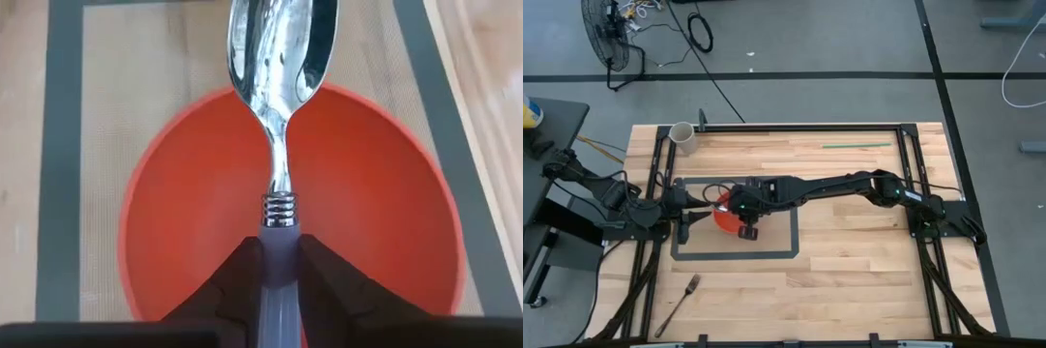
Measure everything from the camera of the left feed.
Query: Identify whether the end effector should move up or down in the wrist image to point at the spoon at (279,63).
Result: up
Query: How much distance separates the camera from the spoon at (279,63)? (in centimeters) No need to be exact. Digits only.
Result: 10
